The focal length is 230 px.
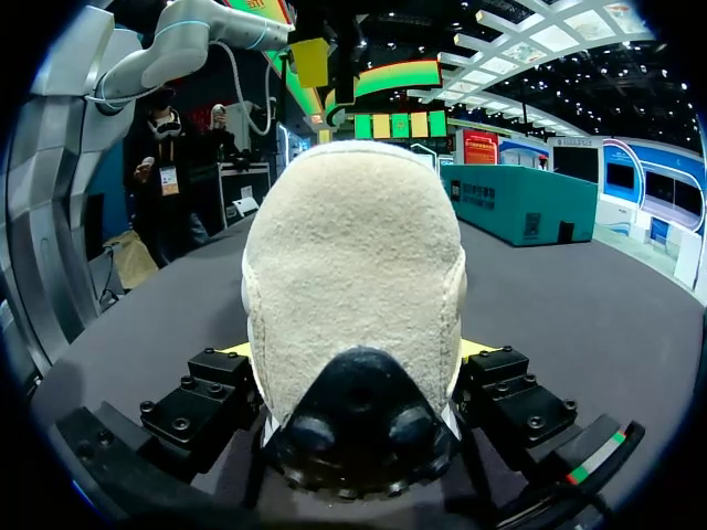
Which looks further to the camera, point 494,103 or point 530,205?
point 494,103

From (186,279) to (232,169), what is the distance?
1976 millimetres

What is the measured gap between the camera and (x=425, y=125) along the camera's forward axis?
19.890 ft

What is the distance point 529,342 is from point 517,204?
0.280m

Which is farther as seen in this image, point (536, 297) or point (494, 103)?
point (494, 103)

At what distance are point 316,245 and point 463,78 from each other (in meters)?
7.641

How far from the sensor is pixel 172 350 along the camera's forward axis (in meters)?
0.137

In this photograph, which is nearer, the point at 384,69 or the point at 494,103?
the point at 384,69

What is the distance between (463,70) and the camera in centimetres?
440.7

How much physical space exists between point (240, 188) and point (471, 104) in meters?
7.400

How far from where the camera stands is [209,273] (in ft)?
0.943

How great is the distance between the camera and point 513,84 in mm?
4181

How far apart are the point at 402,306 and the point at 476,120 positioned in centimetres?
826.3

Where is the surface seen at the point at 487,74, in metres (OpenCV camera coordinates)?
(3.541, -4.925, 4.262)

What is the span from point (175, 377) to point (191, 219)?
1.379m

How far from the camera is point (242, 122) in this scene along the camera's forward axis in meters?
4.203

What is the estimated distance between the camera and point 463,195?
0.523 m

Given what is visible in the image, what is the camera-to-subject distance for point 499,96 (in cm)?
504.7

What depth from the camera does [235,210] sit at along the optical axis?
6.132ft

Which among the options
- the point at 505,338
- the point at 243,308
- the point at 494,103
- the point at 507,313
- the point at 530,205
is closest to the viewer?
the point at 505,338

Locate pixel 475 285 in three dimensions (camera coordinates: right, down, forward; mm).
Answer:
(129, 34, 234)

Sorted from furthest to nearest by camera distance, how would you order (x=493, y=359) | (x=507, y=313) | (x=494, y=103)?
(x=494, y=103)
(x=507, y=313)
(x=493, y=359)

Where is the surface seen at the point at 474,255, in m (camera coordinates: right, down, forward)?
(0.171, 0.002, 0.318)
